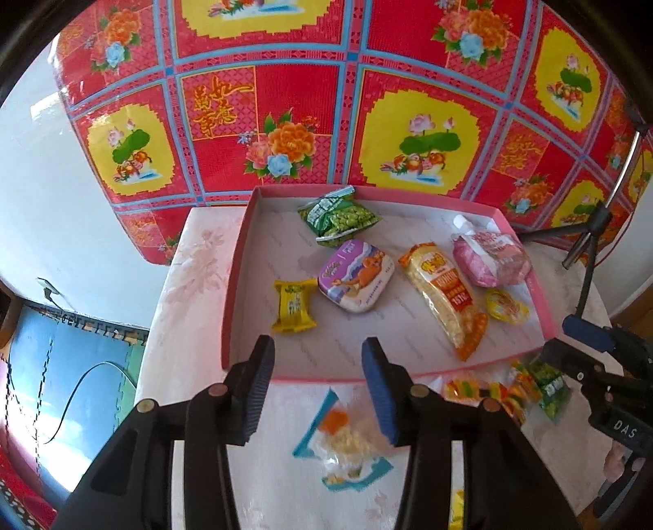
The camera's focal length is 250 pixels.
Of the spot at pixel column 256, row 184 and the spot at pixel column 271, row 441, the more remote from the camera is the spot at pixel column 256, row 184.
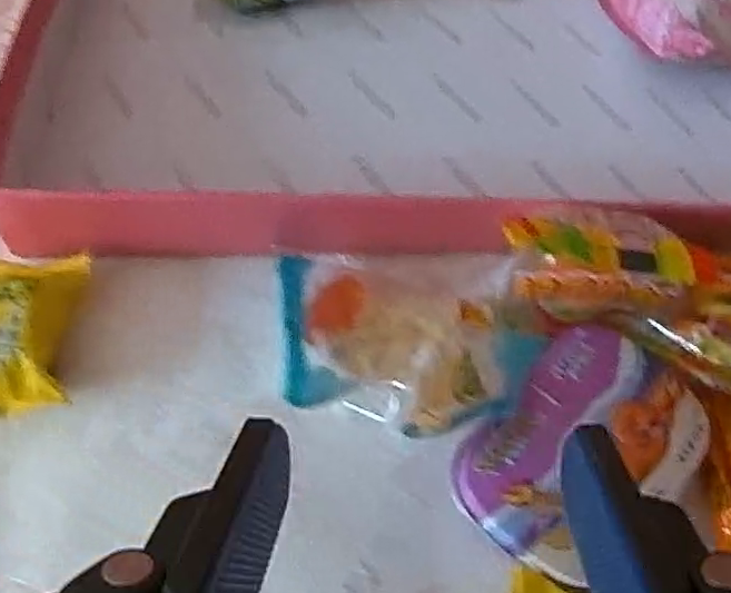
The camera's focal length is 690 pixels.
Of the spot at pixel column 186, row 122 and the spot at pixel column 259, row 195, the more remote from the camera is the spot at pixel column 186, row 122.
